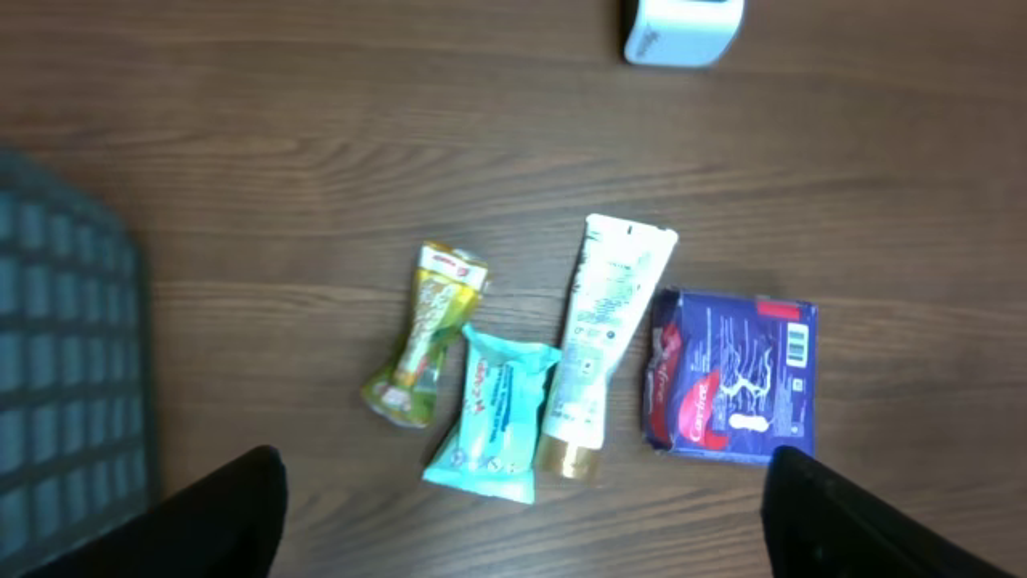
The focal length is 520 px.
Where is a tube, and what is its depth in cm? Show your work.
Location: (626, 248)
Opposite edges: (577, 479), (633, 222)
Size in the image = √((633 - 577)² + (479 - 222)²) = 263 px
Physical size ≈ 21.0 cm
Depth = focal length × physical size / size in the image = 520 × 21.0 / 263 = 41.5 cm
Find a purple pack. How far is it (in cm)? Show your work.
Location: (732, 366)
Opposite edges: (647, 370), (813, 385)
Size in the image = √((813 - 647)² + (385 - 370)²) = 167 px
Physical size ≈ 12.7 cm
Depth = focal length × physical size / size in the image = 520 × 12.7 / 167 = 39.5 cm
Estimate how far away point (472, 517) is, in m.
0.411
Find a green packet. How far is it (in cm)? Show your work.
Location: (483, 458)
Opposite edges: (477, 492), (516, 343)
Size in the image = √((516 - 477)² + (492 - 343)²) = 154 px
Physical size ≈ 11.8 cm
Depth = focal length × physical size / size in the image = 520 × 11.8 / 154 = 39.8 cm
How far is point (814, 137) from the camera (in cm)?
49.2
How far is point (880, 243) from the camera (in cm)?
48.8
